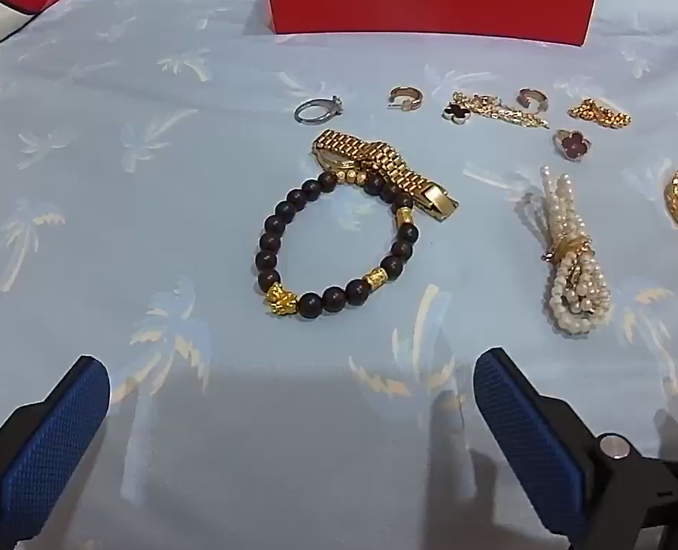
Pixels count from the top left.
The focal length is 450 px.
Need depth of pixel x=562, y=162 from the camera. 7.6 in
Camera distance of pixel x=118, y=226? 6.9 in
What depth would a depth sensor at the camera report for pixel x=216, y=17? 12.2 in
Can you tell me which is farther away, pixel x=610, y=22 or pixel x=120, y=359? pixel x=610, y=22
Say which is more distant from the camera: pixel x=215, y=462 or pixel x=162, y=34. pixel x=162, y=34
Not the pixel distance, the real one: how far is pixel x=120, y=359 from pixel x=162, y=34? 11.1 in
